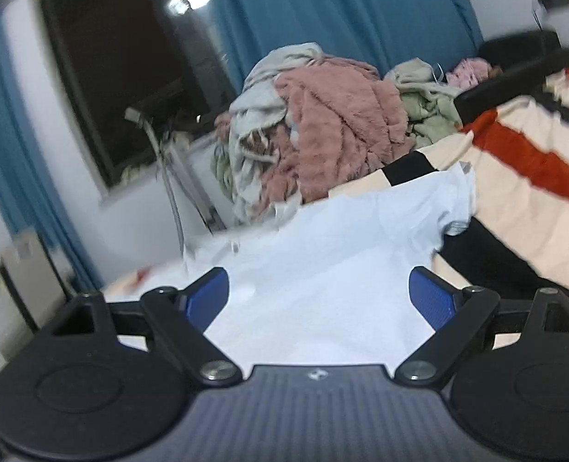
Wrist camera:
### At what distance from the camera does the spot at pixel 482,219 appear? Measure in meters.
Roughly 0.41 m

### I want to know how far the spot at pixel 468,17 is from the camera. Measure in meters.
Roughly 1.49 m

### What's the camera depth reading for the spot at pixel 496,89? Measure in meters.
Roughly 0.98 m

